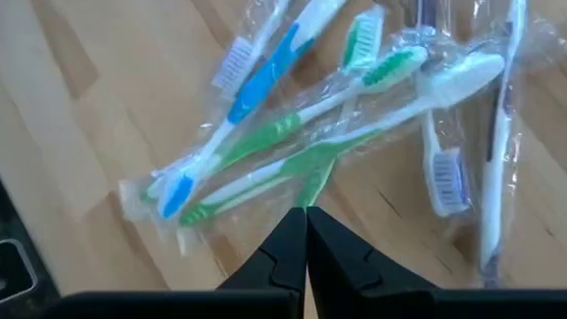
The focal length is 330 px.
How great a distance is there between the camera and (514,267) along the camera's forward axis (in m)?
0.150

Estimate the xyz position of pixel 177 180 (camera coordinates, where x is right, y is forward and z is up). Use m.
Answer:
(-0.058, 0.179, -0.011)

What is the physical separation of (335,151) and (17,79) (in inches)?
10.08

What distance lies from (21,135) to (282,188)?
8.66 inches

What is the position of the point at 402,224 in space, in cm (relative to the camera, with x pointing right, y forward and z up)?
(5.9, 16.5, -3.2)

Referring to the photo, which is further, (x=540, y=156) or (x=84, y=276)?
(x=84, y=276)

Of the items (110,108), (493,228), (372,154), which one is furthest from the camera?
(110,108)

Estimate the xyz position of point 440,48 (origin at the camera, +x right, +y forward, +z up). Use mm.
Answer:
(72, 152, 51)

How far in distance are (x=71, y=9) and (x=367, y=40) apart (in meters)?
0.212

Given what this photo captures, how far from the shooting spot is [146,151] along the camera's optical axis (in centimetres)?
21.4

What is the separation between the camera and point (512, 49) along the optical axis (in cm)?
14.6

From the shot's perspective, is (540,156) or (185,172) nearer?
(540,156)

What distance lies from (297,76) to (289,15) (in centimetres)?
3.3

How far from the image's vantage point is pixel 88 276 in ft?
0.775

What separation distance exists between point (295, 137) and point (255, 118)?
0.027 m

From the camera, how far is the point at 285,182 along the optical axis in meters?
0.177

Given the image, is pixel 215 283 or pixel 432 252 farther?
pixel 215 283

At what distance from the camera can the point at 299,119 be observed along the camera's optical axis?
17.0 centimetres

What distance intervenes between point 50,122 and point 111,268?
118 millimetres

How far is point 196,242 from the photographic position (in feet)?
0.670

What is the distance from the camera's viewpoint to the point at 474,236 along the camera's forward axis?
6.06 inches

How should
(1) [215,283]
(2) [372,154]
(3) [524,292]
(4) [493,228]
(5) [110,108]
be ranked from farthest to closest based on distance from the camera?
(5) [110,108]
(1) [215,283]
(2) [372,154]
(4) [493,228]
(3) [524,292]

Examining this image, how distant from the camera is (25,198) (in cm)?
25.5
